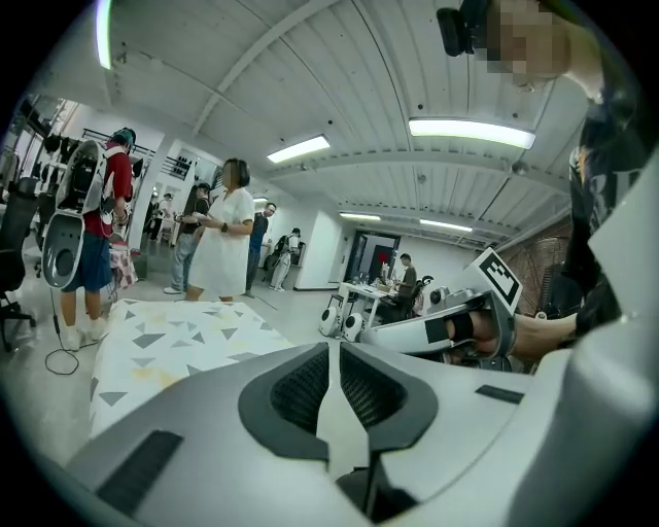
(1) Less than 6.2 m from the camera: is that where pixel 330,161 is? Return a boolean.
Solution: true
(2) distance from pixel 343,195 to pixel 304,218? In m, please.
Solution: ~1.32 m
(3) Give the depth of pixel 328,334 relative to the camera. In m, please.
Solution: ~2.09 m
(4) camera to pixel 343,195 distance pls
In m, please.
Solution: ~3.95 m
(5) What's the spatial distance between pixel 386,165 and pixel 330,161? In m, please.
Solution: ~1.06 m
